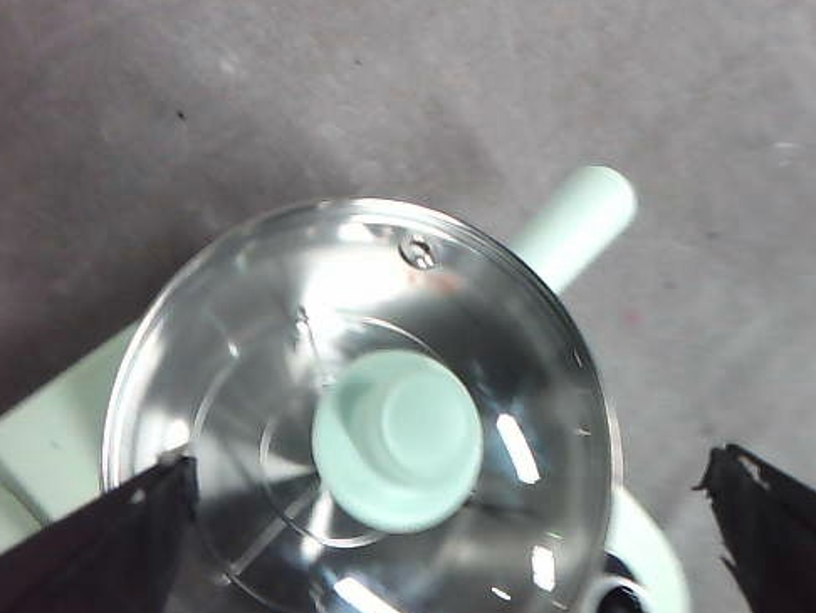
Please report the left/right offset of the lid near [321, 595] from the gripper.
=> left 0.042 metres
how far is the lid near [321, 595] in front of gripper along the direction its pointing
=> 0.081 metres
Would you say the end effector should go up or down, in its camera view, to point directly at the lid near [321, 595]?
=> down
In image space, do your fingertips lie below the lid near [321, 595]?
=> no
